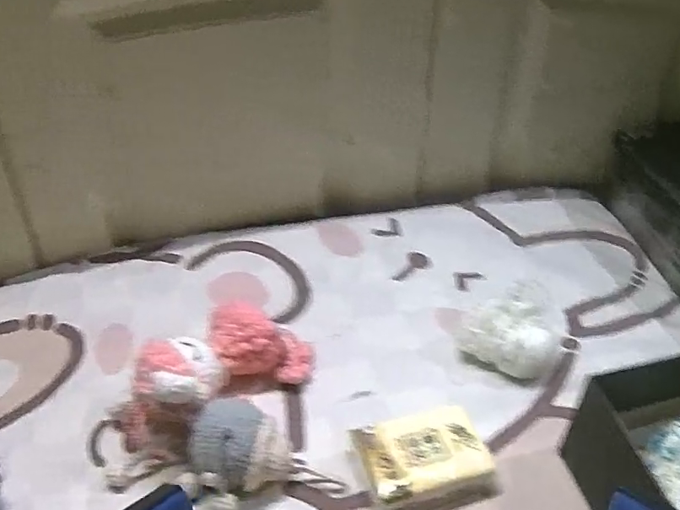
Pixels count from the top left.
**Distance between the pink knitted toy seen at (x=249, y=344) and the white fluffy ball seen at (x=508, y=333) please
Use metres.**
The distance is about 0.173 metres.

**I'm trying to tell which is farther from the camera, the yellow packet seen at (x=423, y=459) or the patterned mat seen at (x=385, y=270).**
The patterned mat, I'd say.

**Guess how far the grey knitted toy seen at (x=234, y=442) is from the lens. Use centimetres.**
Maybe 33.4 centimetres.

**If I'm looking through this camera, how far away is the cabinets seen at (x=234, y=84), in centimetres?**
The depth is 44.0 centimetres.

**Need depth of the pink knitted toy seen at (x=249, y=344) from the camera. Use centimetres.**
About 39.6 centimetres.

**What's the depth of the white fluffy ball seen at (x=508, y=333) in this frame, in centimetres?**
42.5 centimetres or so.

